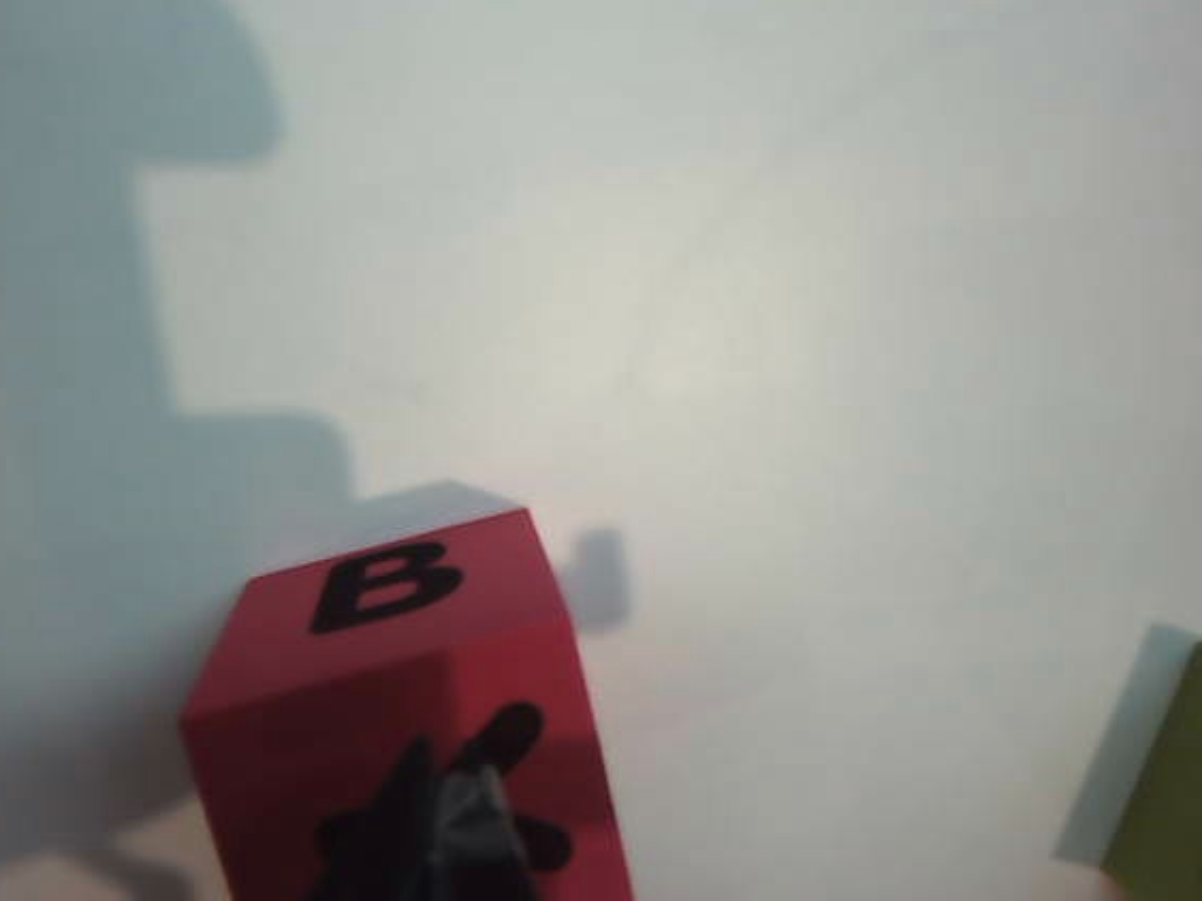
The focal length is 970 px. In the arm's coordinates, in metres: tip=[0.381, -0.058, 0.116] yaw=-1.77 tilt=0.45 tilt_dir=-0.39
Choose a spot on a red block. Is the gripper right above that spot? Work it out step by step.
Red block: pixel (355, 654)
Going straight down, the gripper lands at: (443, 672)
Offset right in the picture ≈ -0.011 m
Offset up in the picture ≈ 0.001 m
Picture right, in the arm's axes = (cos(yaw), sin(yaw)) = (cos(-1.77), sin(-1.77)) = (-0.198, -0.980)
Picture up, in the arm's axes = (-sin(yaw), cos(yaw)) = (0.980, -0.198)
Move = offset right * picture right + offset up * picture up = -0.011 * (-0.198, -0.980) + 0.001 * (0.980, -0.198) = (0.003, 0.011) m
New position = tip + move = (0.381, -0.058) + (0.003, 0.011) = (0.384, -0.047) m
Length of the move = sqrt(0.003^2 + 0.011^2) = 0.011 m
Lined up (within 0.02 m)? 0.011 < 0.02, so yes
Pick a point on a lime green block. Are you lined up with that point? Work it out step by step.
Lime green block: pixel (1156, 846)
Going straight down, the gripper lands at: (443, 672)
Offset right in the picture ≈ 0.138 m
Offset up in the picture ≈ -0.053 m
Picture right, in the arm's axes = (cos(yaw), sin(yaw)) = (cos(-1.77), sin(-1.77)) = (-0.198, -0.980)
Picture up, in the arm's axes = (-sin(yaw), cos(yaw)) = (0.980, -0.198)
Move = offset right * picture right + offset up * picture up = 0.138 * (-0.198, -0.980) + (-0.053) * (0.980, -0.198) = (-0.079, -0.125) m
New position = tip + move = (0.381, -0.058) + (-0.079, -0.125) = (0.302, -0.183) m
Length of the move = sqrt((-0.079)^2 + (-0.125)^2) = 0.148 m
Lined up (within 0.02 m)? 0.148 >= 0.02, so no
